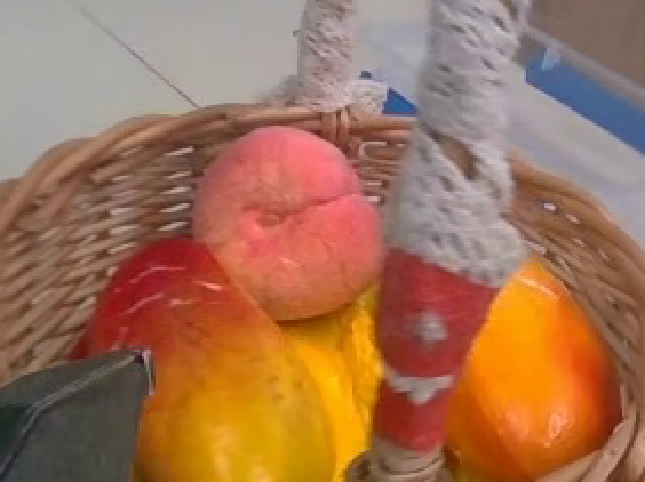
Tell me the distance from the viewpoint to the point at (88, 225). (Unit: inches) 10.5 inches.
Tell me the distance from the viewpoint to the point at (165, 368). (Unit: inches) 8.4 inches.
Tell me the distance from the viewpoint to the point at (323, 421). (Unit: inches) 8.7 inches.
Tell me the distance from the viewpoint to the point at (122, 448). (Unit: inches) 3.8 inches.
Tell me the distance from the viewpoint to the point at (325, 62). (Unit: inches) 11.5 inches.
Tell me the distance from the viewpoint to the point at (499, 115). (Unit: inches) 4.5 inches.
